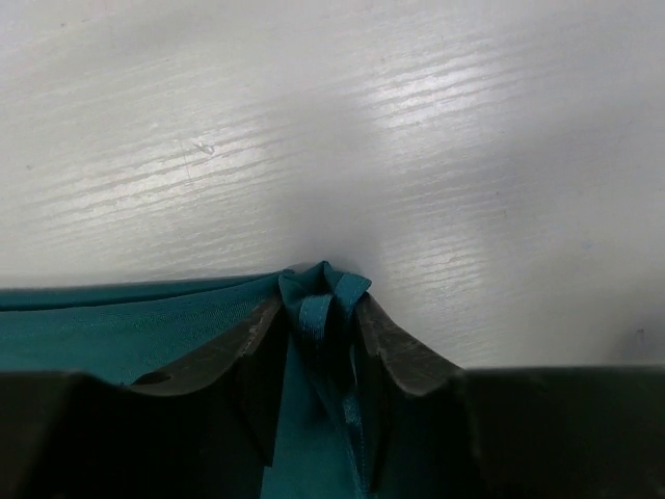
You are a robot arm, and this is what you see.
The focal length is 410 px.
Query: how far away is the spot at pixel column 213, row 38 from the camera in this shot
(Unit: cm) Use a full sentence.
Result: From the lens, the spot at pixel column 213, row 38 is about 12.8cm away.
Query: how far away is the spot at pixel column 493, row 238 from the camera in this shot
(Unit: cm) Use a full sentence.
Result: From the lens, the spot at pixel column 493, row 238 is about 14.7cm away.
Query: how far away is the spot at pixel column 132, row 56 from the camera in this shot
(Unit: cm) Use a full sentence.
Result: From the lens, the spot at pixel column 132, row 56 is about 13.0cm away.
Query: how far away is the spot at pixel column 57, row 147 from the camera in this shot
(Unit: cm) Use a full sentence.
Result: From the lens, the spot at pixel column 57, row 147 is about 13.8cm away.
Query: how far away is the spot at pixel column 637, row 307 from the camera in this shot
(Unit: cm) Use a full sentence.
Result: From the lens, the spot at pixel column 637, row 307 is about 15.4cm away.
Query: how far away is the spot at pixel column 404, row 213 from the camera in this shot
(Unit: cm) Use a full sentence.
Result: From the lens, the spot at pixel column 404, row 213 is about 14.4cm away.
